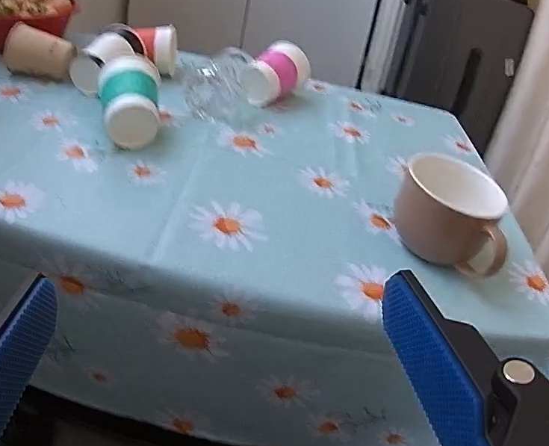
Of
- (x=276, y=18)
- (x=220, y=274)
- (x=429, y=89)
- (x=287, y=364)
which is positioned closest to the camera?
(x=220, y=274)

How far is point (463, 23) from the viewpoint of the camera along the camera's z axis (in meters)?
1.187

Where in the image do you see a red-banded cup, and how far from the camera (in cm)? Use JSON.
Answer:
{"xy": [159, 47], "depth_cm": 58.2}

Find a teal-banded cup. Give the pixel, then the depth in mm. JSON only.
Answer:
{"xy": [129, 103], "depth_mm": 417}

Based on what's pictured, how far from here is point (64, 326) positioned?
14.82 inches

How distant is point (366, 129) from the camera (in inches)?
24.18

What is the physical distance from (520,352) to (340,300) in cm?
17.5

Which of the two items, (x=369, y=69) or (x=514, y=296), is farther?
(x=369, y=69)

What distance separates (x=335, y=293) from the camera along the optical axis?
346 mm

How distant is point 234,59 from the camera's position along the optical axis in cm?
55.4

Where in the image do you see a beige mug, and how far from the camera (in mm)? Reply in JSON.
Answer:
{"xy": [449, 209], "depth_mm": 351}

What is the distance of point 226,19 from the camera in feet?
5.679

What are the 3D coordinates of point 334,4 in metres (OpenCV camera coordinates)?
(0.255, -0.850, 1.657)

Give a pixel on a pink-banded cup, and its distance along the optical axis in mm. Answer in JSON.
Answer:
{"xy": [277, 73], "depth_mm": 587}

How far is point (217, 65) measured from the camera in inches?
20.64

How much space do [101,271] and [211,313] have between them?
89 millimetres

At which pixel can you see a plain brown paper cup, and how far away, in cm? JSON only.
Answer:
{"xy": [38, 51], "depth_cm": 51.1}

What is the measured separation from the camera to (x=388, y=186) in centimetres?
49.6

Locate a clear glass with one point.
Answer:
(215, 88)

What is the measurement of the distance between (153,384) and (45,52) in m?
0.430

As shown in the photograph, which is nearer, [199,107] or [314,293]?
[314,293]

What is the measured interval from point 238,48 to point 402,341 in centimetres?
185.5

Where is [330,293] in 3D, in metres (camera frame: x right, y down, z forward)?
(0.043, 0.054, 0.347)
